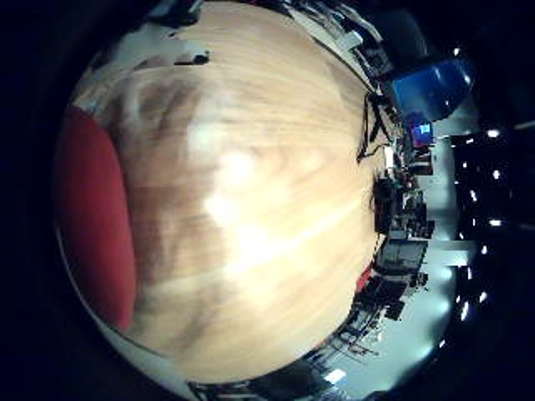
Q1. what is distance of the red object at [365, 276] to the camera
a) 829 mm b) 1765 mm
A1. a)

